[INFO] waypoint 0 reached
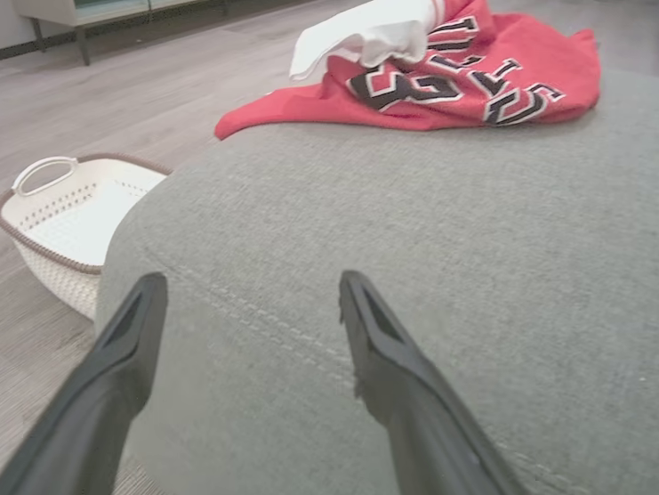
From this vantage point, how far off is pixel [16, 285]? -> 628 millimetres
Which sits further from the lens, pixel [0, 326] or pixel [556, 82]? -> pixel [0, 326]
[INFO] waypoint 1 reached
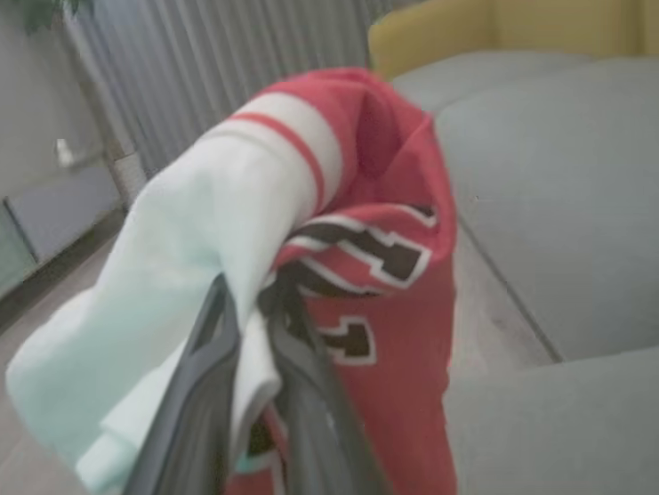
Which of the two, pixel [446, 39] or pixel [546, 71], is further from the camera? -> pixel [446, 39]
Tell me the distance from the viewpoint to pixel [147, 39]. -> 3253 millimetres
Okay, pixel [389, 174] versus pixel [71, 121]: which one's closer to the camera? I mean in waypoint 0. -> pixel [389, 174]
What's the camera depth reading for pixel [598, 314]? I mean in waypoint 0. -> 200 millimetres
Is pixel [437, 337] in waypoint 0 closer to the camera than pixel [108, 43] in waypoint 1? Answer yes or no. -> yes
